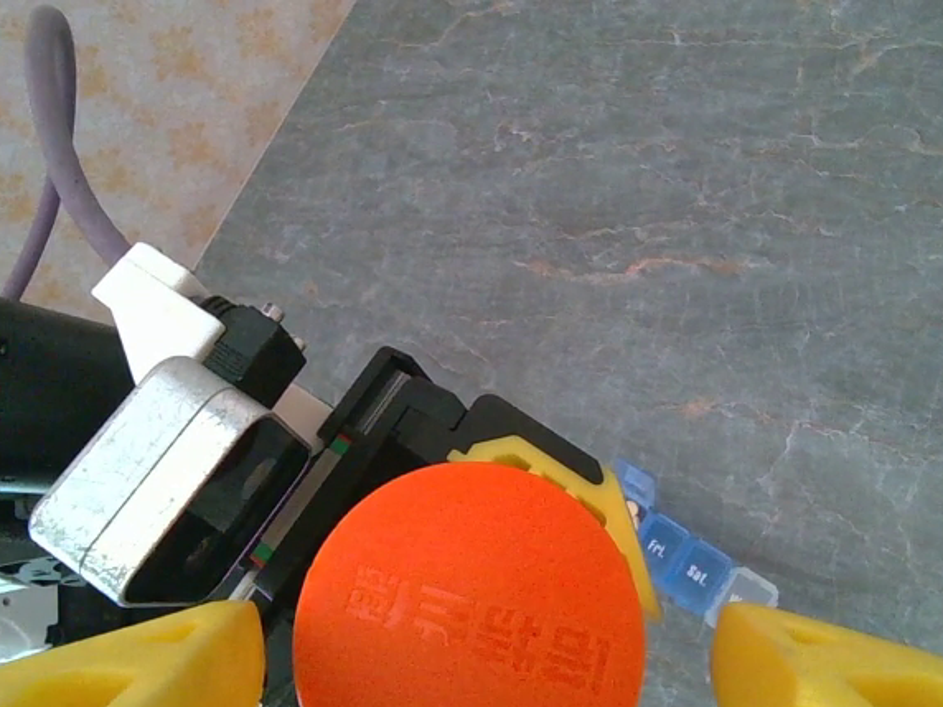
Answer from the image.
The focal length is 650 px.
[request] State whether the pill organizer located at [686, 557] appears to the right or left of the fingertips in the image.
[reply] Right.
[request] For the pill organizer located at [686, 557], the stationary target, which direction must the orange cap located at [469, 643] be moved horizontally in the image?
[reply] Right.
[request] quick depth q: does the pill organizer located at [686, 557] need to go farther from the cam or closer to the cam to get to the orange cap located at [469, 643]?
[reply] Closer.
